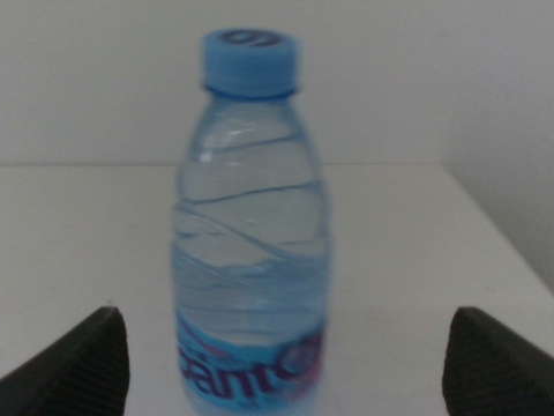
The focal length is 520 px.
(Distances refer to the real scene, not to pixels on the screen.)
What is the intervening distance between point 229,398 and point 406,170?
31.7 centimetres

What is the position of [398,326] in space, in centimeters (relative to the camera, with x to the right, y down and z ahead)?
(6.7, 6.5, 29.1)

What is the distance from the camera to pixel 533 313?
1.021 ft

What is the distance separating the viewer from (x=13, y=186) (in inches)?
15.67

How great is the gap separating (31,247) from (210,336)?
0.641 ft

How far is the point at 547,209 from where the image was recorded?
51.8cm

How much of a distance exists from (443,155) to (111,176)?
290 mm

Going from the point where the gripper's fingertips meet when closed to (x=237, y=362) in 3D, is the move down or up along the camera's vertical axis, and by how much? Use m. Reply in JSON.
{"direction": "down", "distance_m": 0.024}

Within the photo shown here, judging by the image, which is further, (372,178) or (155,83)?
(372,178)

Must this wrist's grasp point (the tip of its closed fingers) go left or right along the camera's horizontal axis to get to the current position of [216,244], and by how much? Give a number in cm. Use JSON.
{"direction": "left", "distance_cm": 2.3}

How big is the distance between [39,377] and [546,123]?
1.586 feet

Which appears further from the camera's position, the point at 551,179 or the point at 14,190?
the point at 551,179

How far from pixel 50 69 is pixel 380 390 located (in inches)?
12.64

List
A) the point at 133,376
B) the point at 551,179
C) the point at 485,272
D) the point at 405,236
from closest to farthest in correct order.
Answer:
the point at 133,376
the point at 485,272
the point at 405,236
the point at 551,179

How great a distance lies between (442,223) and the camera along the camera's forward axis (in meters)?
0.392

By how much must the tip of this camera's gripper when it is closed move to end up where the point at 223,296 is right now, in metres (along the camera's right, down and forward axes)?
(-0.021, -0.002, 0.065)

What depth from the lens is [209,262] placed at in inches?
7.10

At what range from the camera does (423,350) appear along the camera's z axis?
0.906 feet

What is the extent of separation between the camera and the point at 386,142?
46.0 cm

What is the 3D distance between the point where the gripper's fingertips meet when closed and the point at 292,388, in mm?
94

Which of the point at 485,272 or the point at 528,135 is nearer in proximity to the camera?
the point at 485,272

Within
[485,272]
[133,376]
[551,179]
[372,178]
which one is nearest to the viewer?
[133,376]

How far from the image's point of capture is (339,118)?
441mm

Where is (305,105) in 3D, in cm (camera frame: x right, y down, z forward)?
(2.3, -8.4, 43.1)

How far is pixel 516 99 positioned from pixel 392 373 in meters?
0.298

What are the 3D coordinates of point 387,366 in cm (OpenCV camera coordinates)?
(5.5, 7.9, 26.4)

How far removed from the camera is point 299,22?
39.7 centimetres
